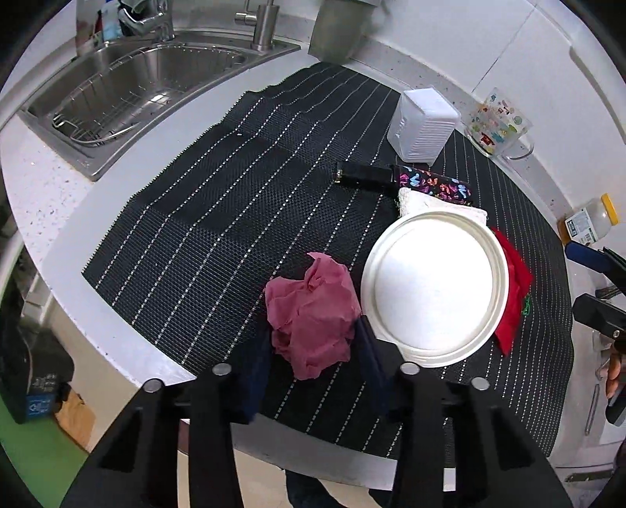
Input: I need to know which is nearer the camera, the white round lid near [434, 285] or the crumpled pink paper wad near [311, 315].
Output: The crumpled pink paper wad.
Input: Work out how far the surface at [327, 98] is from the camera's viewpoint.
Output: 23.2 cm.
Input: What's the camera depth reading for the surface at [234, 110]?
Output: 18.2 cm.
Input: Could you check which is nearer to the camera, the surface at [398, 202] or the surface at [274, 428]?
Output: The surface at [274, 428].
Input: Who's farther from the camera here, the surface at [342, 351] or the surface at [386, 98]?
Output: The surface at [386, 98].
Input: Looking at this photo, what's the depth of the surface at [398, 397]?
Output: 6.6 cm.
